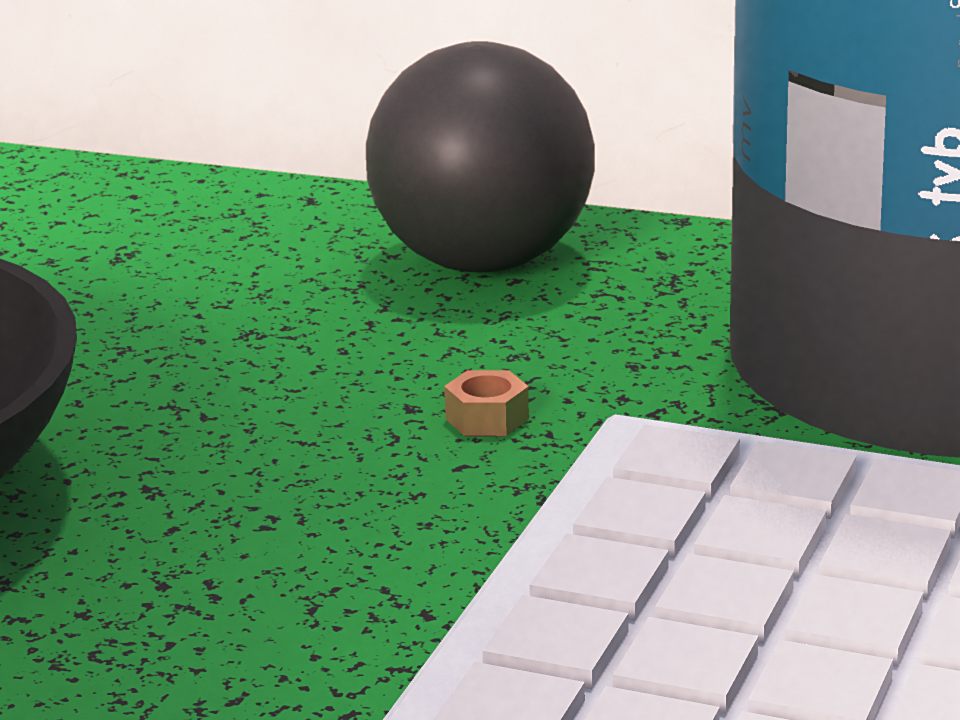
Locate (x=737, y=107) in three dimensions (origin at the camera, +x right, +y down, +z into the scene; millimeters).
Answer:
(45, -44, 461)

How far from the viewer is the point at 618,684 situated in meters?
0.36

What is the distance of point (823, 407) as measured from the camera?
45.5 cm

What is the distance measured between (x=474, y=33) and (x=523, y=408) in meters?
0.49

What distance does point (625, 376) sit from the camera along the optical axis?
0.48m

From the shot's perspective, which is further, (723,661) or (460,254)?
(460,254)

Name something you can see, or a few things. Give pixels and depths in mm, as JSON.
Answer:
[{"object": "ball", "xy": [480, 156], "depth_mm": 495}]

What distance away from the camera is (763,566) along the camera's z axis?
381 mm

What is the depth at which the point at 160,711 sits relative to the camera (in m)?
0.38

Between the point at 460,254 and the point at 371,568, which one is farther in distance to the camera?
the point at 460,254

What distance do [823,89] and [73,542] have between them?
144 mm

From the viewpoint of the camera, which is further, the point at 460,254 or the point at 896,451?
the point at 460,254

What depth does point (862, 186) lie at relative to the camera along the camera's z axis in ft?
1.42

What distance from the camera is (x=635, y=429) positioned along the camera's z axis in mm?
428

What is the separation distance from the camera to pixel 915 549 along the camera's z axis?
1.261 feet

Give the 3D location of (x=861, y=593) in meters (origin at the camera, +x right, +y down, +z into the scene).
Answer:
(0.054, 0.033, 0.374)

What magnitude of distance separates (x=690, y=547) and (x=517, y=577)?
27 mm

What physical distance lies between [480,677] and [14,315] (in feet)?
0.46
